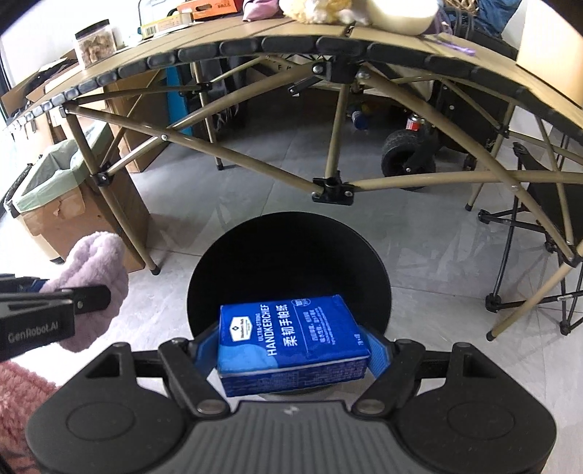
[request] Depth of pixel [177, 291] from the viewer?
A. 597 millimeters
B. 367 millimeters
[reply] A.
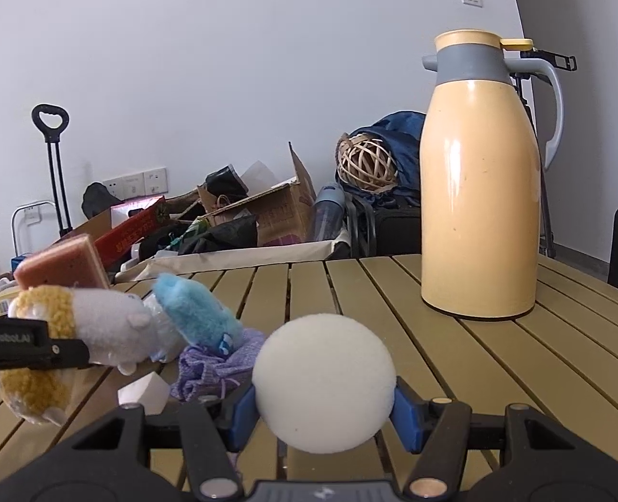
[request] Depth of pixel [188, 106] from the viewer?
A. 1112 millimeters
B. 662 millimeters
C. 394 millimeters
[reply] A.
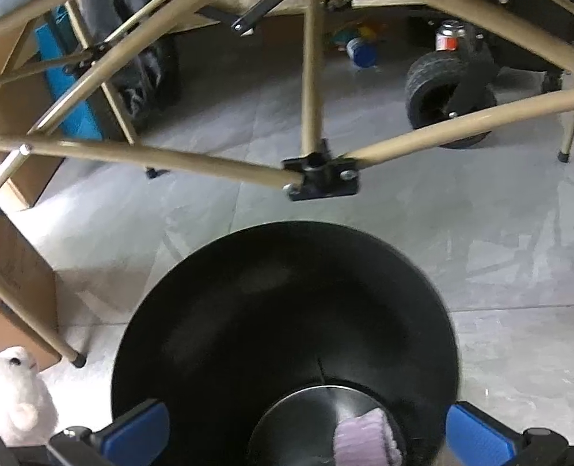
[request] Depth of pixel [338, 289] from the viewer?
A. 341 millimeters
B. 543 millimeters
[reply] A.
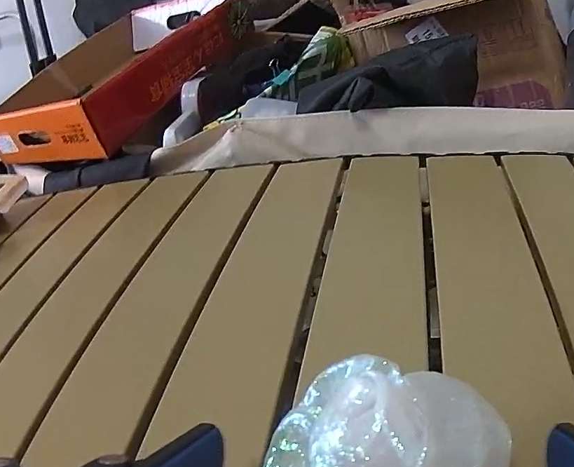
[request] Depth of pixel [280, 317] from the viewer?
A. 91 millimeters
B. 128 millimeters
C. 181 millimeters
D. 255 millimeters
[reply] D.
